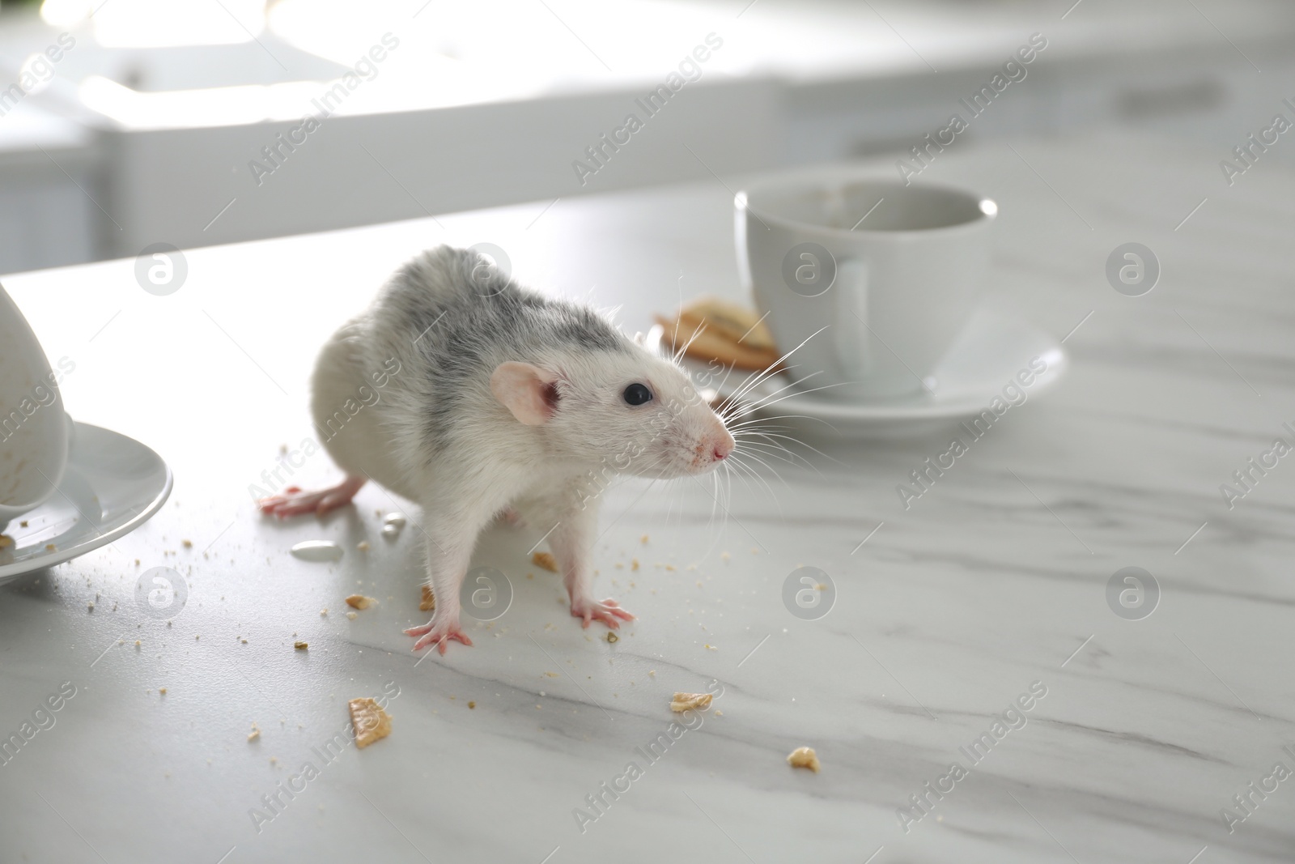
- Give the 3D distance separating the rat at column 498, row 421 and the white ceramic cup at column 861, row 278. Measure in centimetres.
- Just about 15.7 centimeters.
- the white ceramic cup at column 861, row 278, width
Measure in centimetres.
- That'd be about 8.9 centimeters.
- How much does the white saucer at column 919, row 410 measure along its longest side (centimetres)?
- Around 13.8 centimeters long.
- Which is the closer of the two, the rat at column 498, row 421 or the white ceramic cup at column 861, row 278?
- The rat, I think.
